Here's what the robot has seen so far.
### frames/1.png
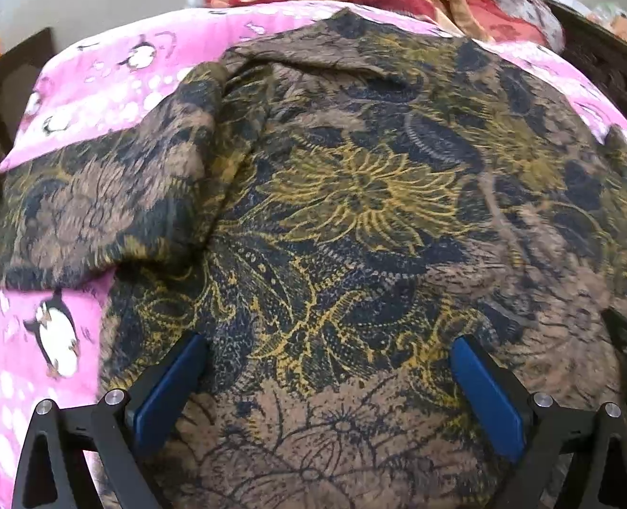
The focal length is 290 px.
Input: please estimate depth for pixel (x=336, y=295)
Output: Maybe 123 mm.
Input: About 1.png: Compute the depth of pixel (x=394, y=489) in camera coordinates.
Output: Roughly 77 mm.
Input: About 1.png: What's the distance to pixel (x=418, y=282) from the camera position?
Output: 124 mm or so.
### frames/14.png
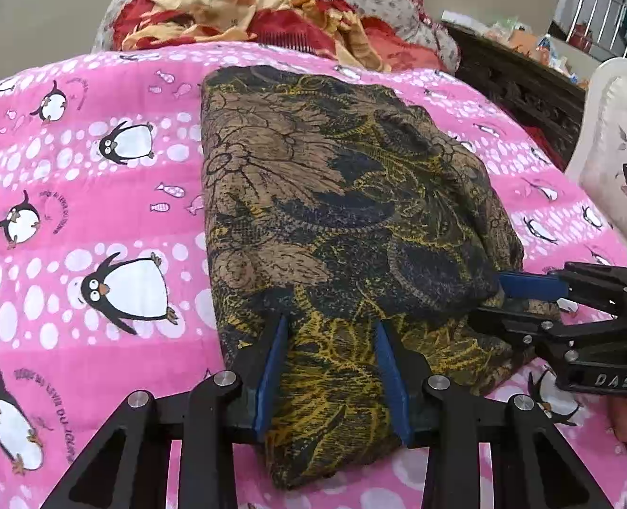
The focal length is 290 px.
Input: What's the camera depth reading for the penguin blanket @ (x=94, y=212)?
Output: 158 mm or so.
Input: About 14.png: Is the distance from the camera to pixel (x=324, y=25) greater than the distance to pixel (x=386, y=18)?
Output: Nope.
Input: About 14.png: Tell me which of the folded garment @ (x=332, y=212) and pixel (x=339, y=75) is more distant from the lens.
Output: My answer is pixel (x=339, y=75).
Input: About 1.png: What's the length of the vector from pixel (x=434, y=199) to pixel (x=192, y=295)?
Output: Estimated: 133 mm.
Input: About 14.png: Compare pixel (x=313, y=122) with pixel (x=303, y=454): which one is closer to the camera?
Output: Pixel (x=303, y=454) is nearer.
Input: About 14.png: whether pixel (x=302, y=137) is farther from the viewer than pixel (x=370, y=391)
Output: Yep.
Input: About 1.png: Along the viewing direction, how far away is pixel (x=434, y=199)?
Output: The camera is 150 mm from pixel (x=434, y=199).
